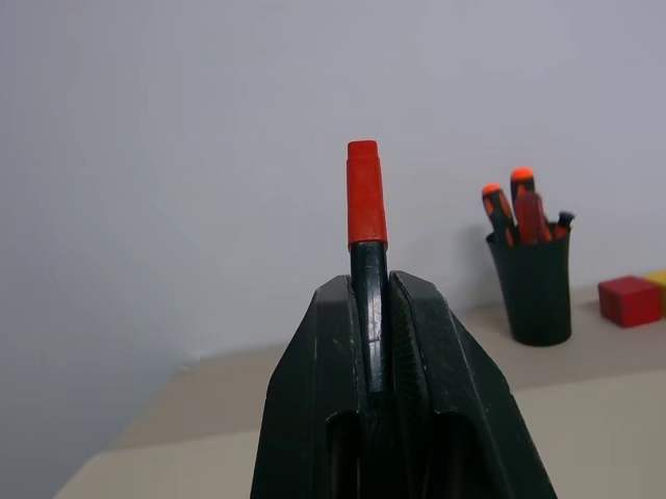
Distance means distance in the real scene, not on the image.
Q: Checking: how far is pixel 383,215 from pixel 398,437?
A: 2.1 in
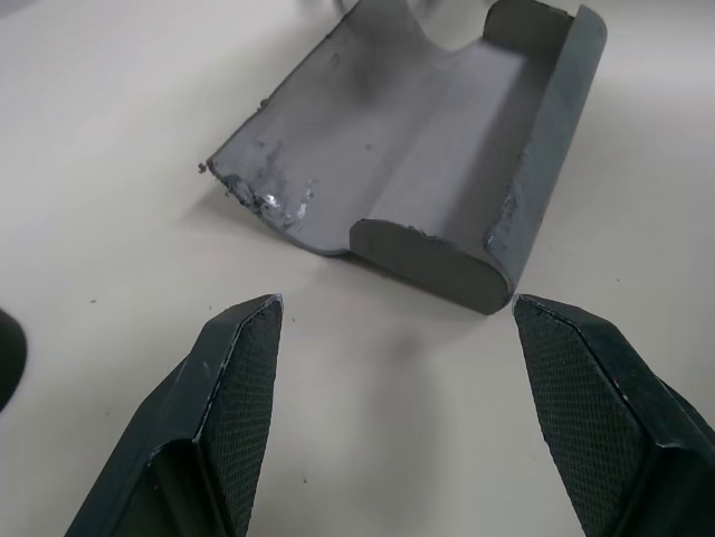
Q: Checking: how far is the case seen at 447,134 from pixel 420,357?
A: 4.4 in
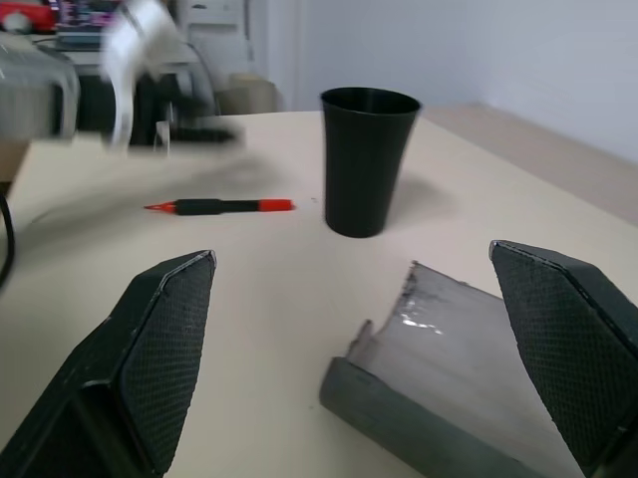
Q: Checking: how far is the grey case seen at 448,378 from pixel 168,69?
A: 12.5 in
